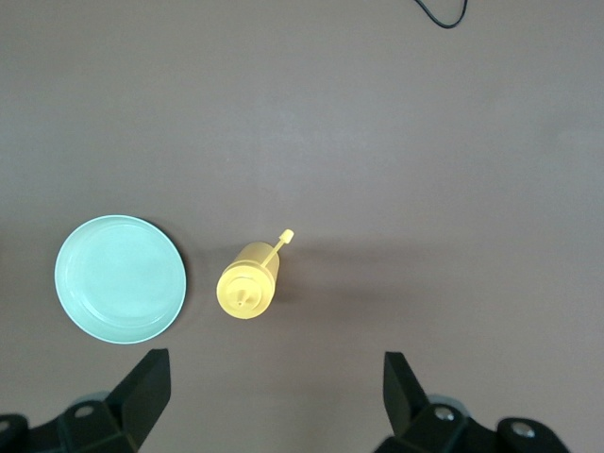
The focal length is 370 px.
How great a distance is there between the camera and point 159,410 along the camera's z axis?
138 mm

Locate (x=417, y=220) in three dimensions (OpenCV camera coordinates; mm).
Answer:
(172, -12, 553)

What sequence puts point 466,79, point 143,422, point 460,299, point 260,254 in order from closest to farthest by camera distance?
point 143,422
point 260,254
point 466,79
point 460,299

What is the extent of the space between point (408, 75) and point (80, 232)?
1.766 feet

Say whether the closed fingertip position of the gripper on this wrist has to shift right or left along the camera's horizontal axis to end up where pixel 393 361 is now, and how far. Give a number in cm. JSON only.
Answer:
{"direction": "right", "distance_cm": 4.4}

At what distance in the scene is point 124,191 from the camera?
55.5 centimetres

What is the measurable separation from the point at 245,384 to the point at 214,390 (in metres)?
0.052

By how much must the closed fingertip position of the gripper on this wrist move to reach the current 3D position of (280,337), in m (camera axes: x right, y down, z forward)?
(-0.027, 0.113, 0.413)

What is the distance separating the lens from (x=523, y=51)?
52.5 cm

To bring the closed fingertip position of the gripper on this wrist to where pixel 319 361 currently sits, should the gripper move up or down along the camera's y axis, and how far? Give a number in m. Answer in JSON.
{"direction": "down", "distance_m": 0.153}

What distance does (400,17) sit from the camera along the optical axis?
522 millimetres

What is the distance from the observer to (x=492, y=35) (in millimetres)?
523

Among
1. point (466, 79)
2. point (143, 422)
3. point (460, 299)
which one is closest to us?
point (143, 422)

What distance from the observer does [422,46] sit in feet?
1.727

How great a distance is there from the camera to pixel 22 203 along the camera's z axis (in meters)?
0.560

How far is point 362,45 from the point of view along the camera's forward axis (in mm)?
527

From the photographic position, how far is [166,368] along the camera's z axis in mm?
146

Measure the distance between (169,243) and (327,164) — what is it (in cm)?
26.4

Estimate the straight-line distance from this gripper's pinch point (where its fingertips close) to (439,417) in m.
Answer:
0.079

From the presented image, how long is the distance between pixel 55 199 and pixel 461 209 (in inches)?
24.47

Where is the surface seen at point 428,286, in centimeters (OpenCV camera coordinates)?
(19.3, 9.0, 56.4)

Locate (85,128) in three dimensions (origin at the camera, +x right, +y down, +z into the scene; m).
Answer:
(-0.330, -0.150, 0.546)

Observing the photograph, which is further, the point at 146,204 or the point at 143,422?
the point at 146,204

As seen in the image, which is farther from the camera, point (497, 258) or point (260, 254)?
point (497, 258)

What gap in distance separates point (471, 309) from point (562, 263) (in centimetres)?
15.5

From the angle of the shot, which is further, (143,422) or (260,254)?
(260,254)

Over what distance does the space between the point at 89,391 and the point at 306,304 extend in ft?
1.265
